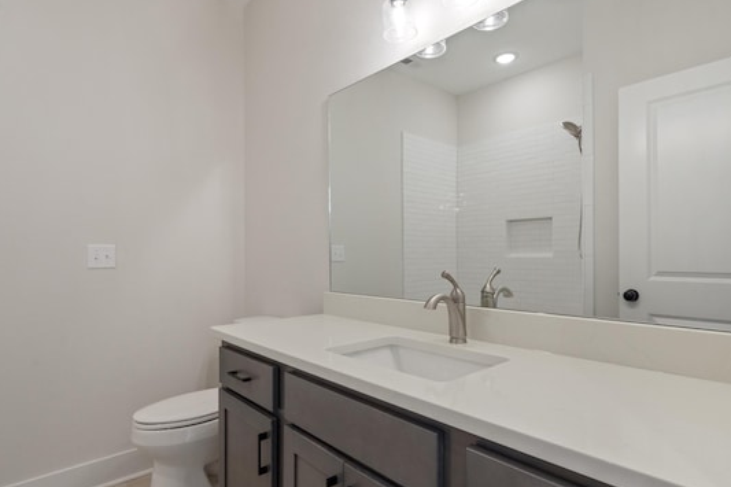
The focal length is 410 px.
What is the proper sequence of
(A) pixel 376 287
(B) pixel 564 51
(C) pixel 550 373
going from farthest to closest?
(A) pixel 376 287, (B) pixel 564 51, (C) pixel 550 373

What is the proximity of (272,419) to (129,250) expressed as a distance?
4.78 ft

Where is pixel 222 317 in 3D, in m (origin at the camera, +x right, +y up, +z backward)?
(-0.86, -0.45, -2.52)

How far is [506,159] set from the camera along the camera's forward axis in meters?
1.27

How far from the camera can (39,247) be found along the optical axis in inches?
74.9

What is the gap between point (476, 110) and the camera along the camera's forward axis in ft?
4.38

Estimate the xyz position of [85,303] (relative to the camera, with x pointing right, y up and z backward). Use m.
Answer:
(-1.36, -0.29, -2.03)

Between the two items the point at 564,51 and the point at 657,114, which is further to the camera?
the point at 564,51

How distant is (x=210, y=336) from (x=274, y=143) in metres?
1.18

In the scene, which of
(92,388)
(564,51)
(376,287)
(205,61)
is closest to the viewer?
(564,51)

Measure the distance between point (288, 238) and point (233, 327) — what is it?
2.51 feet

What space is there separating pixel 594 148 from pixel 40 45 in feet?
7.75

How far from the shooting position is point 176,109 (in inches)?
91.4

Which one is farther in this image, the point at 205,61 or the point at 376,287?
the point at 205,61

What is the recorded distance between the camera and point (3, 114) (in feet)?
5.95

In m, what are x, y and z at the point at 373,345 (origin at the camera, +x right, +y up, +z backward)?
(0.03, -0.31, -1.30)

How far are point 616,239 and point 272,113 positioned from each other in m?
1.89

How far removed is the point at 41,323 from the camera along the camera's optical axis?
75.4 inches

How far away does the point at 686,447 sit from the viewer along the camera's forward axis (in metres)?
0.55

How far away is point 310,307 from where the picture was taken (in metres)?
2.02

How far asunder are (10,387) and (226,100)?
1804 millimetres

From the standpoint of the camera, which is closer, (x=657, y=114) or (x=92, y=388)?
(x=657, y=114)

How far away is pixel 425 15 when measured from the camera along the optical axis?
4.81ft
